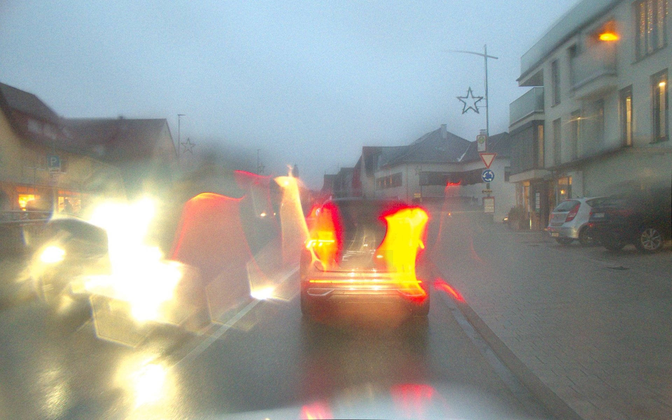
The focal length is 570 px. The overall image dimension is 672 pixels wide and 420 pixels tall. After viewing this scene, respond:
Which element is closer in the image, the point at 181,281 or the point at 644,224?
the point at 181,281

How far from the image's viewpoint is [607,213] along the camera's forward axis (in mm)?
14362

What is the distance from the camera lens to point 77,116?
31.4 meters

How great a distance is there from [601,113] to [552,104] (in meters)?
5.39

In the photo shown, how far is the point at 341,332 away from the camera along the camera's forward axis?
278 inches

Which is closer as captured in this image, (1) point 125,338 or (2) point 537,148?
(1) point 125,338

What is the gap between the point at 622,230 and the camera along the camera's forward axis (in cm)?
1381

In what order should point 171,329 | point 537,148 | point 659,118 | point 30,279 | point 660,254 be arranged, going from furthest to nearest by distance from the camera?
point 537,148, point 659,118, point 660,254, point 30,279, point 171,329

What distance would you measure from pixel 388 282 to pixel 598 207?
381 inches

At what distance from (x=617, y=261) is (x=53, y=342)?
1126 cm

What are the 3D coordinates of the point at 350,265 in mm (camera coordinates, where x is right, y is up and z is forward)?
(108, -715, 7209)

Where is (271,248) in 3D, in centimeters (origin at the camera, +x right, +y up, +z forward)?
(-243, -139, 1974)

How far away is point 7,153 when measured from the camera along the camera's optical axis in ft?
140

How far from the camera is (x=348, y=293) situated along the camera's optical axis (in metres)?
7.12

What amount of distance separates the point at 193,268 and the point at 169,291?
2.65 feet

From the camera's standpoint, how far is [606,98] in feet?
82.0

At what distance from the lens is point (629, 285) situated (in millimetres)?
9568

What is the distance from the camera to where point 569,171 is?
95.2 feet

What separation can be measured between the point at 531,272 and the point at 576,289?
99.4 inches

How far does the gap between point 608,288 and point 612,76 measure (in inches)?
684

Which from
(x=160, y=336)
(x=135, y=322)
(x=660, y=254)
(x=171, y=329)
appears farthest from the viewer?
(x=660, y=254)

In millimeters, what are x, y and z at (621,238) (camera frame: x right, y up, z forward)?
(6965, -765, 14040)

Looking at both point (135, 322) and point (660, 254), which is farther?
point (660, 254)
